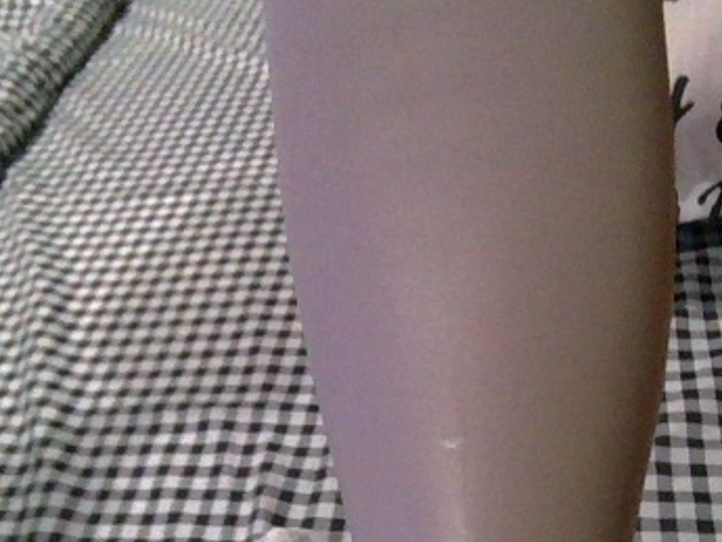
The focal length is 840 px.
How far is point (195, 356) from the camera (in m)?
0.70
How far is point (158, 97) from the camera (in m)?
1.07
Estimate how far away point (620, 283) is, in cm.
7.3
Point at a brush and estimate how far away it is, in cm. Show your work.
Position in the image: (457, 281)
Edge pixels: (315, 374), (666, 345)
Size in the image = √((666 - 315)² + (374 - 345)²) = 352 px
Physical size ≈ 3.3 cm
Distance from the camera = focal length · physical size / size in the image = 840 · 3.3 / 352 = 7.9 cm
